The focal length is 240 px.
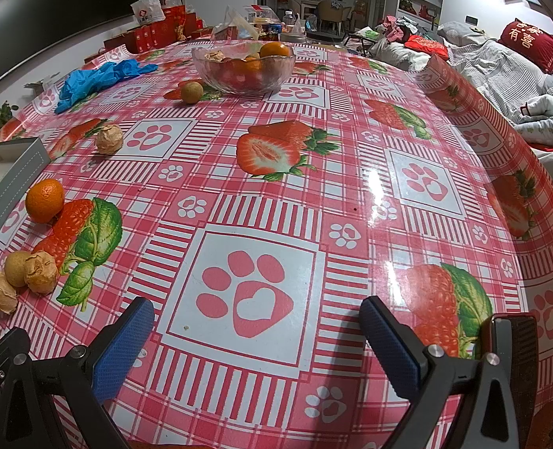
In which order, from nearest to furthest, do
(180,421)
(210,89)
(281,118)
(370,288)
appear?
(180,421) < (370,288) < (281,118) < (210,89)

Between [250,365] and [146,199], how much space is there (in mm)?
125

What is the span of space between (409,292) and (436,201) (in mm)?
93

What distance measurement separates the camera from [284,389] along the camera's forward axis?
89 millimetres

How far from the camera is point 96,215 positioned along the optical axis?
0.456 ft

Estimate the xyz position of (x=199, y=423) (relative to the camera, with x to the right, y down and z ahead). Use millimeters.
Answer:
(-31, 86, 75)

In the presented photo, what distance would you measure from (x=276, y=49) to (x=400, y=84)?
253 millimetres

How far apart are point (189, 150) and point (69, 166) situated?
134mm

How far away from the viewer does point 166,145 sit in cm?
18.9

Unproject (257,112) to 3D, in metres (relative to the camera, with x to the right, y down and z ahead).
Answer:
(-0.018, -0.113, 0.227)

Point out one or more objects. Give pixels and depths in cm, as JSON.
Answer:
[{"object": "bench", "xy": [364, 41], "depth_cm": 164.9}]

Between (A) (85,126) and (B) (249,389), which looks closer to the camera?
(B) (249,389)

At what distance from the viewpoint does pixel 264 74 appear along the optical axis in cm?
23.2

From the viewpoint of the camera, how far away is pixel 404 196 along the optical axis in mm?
167

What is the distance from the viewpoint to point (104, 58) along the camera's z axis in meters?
0.39

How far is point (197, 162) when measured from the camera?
6.87 inches

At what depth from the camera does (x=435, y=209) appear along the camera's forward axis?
0.16 meters

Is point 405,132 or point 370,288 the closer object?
point 370,288
